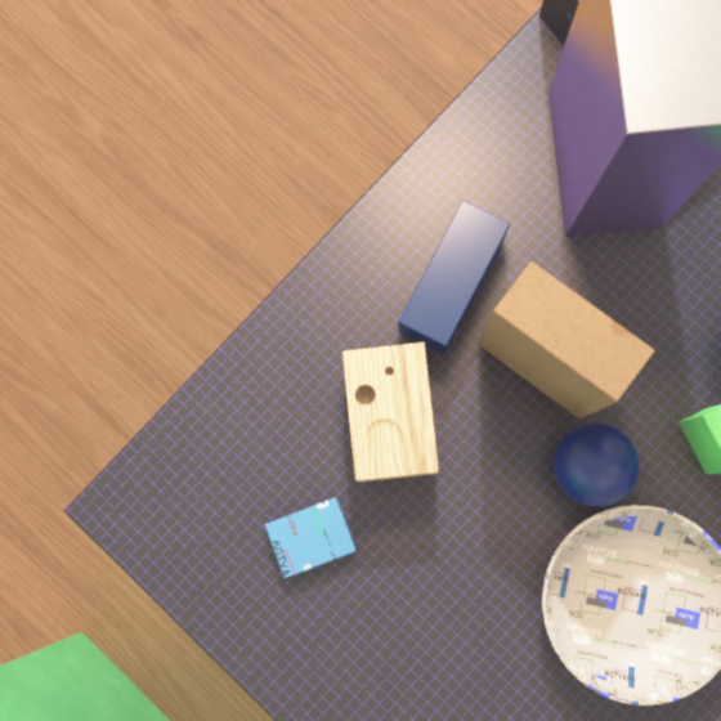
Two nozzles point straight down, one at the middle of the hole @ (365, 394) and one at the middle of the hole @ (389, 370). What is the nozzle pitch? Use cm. 3
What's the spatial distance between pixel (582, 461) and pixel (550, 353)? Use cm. 12
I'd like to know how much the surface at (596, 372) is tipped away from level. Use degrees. 0
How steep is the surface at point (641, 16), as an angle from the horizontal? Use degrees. 0
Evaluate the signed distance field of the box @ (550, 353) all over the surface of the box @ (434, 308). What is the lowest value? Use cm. 2
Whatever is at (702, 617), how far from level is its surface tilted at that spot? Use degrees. 30
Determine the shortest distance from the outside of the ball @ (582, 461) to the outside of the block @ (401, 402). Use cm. 9
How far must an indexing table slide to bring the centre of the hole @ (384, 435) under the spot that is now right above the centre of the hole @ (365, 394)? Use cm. 4
